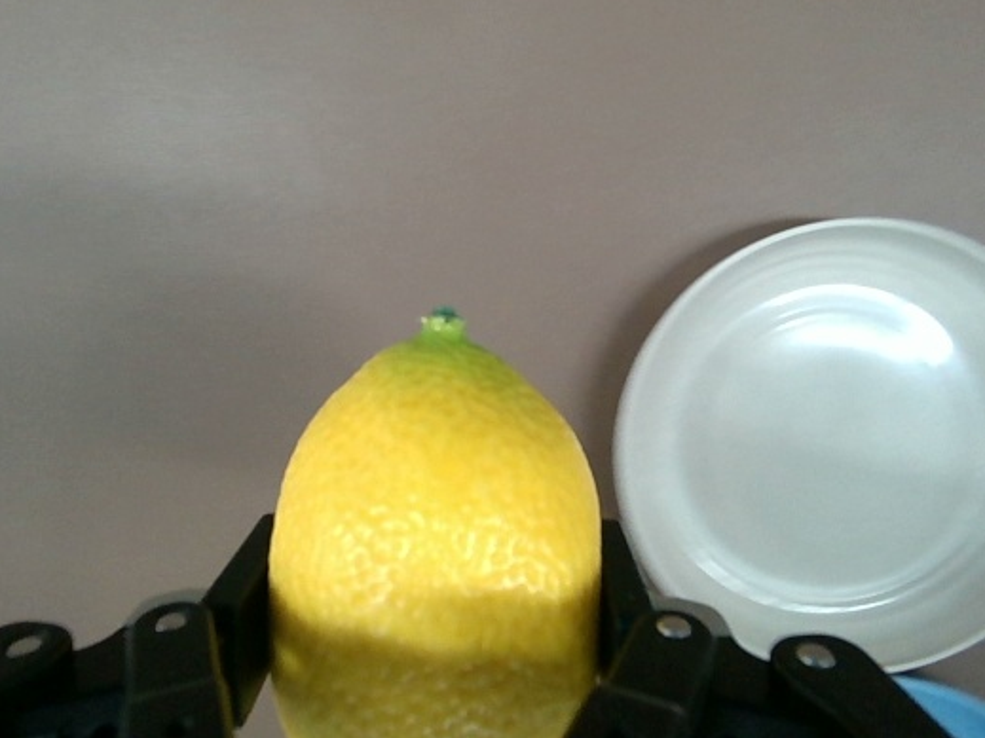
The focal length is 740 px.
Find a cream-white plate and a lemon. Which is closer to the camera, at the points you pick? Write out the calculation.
Cream-white plate: pixel (851, 446), depth ≈ 32.3 cm
Lemon: pixel (437, 532), depth ≈ 11.8 cm
Comparison: 11.8 < 32.3
Answer: lemon
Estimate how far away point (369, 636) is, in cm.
11.5
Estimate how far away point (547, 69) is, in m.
0.325
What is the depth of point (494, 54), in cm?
32.5
